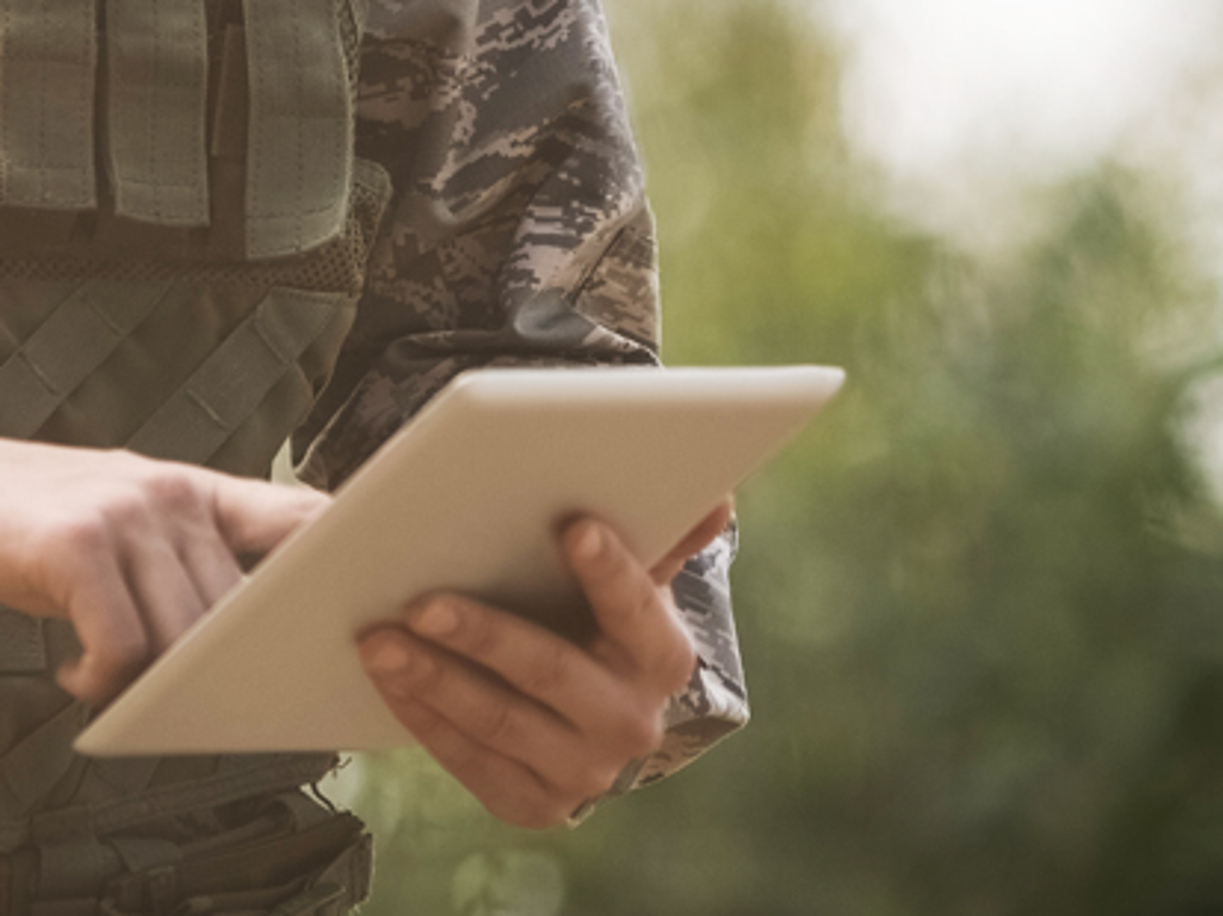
Q: Depth estimate for the point at 196,267, please. I need it in inches. A rough figure will do. Write numbers in words.
A: Forty-seven inches.
Q: What depth would a depth sensor at the camera report for the white tablet @ 456,539? I need it in inches. A rough figure will do. Write numbers in words.
A: Thirty-two inches.
Q: the point at 4,202 further from lens than the point at 556,760
(Y/N)
A: Y.
Q: Estimate the camera's range to the vest pouch @ 282,98. I need it in inches. A rough figure will do. Write numbers in words.
A: Forty-seven inches.
Q: In this picture, how far from the camera is the point at 104,379? I need it in inches. A rough figure will do. Write numbers in words.
A: Forty-five inches.
Q: How far is the white tablet @ 456,539 located from the vest pouch @ 282,98? I need it in inches. A rough figure will do. Write numbers in words.
A: Sixteen inches.
Q: Quick check: how far is the point at 104,379 from the point at 556,760? I need it in inches. A rough figure will do. Write numbers in words.
A: Thirteen inches.
